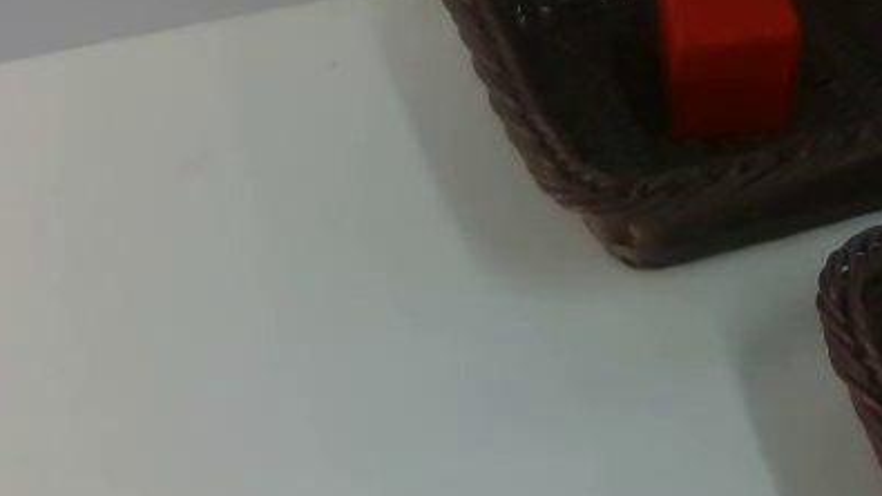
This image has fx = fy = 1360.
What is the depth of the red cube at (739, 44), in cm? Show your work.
Actual size ≈ 5.2 cm
Edges: (665, 50), (798, 41)
Size in the image = √((798 - 665)² + (50 - 41)²) = 133 px
Distance = focal length · actual size / size in the image = 1360 · 5.2 / 133 = 53.2 cm
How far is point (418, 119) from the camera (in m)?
0.599
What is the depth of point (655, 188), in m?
0.483
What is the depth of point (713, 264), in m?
0.558
